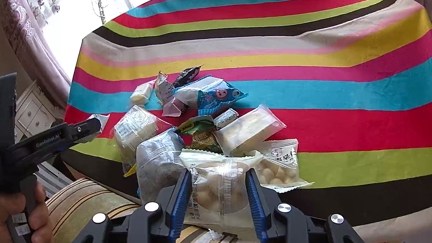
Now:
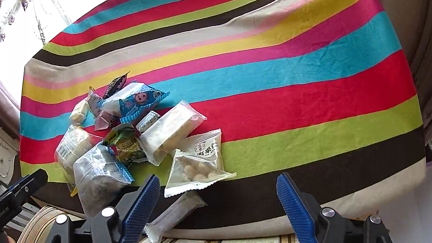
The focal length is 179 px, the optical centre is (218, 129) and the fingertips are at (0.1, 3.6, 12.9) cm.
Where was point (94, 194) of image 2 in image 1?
[157, 180]
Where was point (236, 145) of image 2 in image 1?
[310, 156]
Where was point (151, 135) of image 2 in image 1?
[230, 133]
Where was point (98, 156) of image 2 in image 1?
[168, 143]
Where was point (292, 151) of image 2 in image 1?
[355, 171]
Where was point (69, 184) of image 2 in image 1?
[124, 164]
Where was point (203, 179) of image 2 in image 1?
[280, 184]
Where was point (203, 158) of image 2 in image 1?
[283, 163]
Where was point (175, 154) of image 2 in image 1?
[255, 155]
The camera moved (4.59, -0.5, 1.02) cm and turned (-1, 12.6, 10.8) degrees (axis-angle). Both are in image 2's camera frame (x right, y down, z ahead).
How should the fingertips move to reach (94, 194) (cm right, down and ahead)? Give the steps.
Match in image 1: (157, 180)
Lens distortion: too large to triangulate
Depth by eye ≈ 14.9 cm
Right of the camera ≈ -13.4 cm
Down from the camera ≈ 7.0 cm
From the fingertips = (right, down, depth) − fingertips = (-13.4, 7.0, 14.9) − (0.1, 3.6, 12.9) = (-13.5, 3.4, 2.0) cm
Would the fingertips close on that exact spot? no
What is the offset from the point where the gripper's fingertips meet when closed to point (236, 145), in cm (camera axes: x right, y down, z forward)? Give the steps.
Match in image 1: (310, 156)
Lens distortion: too large to triangulate
Depth by eye ≈ 18.9 cm
Right of the camera = (x − centre x) × depth / focal length = (236 − 218) × 18.9 / 179 = 1.9 cm
Down from the camera = (y − centre y) × depth / focal length = (145 − 129) × 18.9 / 179 = 1.7 cm
From the fingertips = (right, down, depth) − fingertips = (1.9, 1.7, 18.9) − (0.1, 3.6, 12.9) = (1.8, -1.9, 6.0) cm
Would the fingertips close on that exact spot? no
